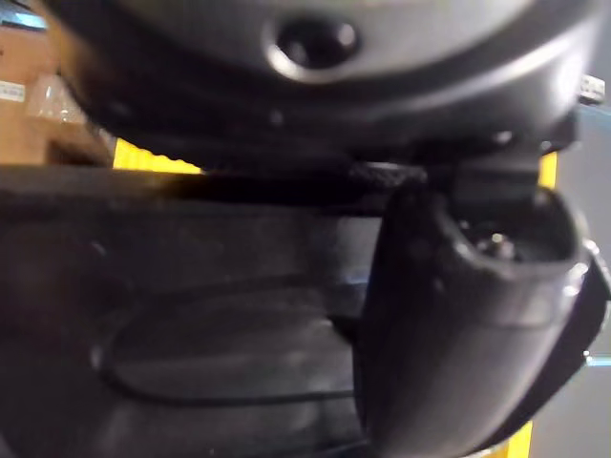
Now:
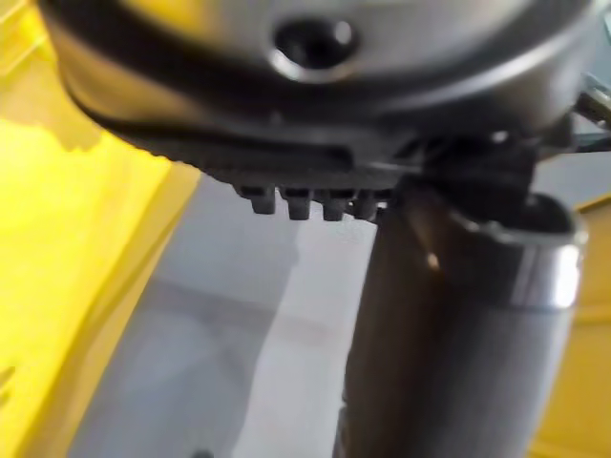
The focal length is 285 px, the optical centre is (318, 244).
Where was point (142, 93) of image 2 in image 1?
moved
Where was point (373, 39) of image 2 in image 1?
moved
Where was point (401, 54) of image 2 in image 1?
moved
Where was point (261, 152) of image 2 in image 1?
on the gripper
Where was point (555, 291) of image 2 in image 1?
moved
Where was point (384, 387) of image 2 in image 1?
on the gripper
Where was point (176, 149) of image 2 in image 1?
on the gripper
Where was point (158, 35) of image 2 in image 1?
on the gripper
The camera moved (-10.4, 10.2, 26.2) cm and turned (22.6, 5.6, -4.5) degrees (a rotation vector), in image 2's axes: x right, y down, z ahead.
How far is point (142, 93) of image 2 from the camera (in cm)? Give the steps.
Same point in image 1: it moved, so can't triangulate
Estimated depth ≈ 4.6 cm
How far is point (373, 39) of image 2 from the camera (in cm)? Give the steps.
Same point in image 1: it moved, so can't triangulate
Estimated depth ≈ 4.1 cm
